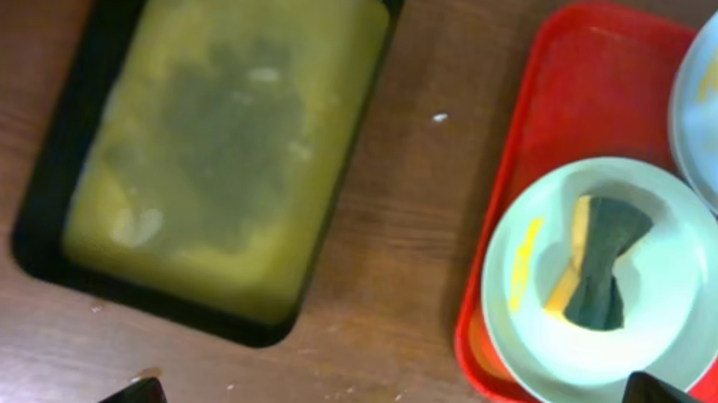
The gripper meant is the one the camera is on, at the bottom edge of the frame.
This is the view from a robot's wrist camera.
[request] To grab the black tray at (43, 253), do I steer left or right?
[reply] Looks like left.
[request] Looking down the gripper's axis, how far ahead of the tips is the black tray at (43, 253)? (Unit: centimeters)
[reply] It's 19.7 cm.
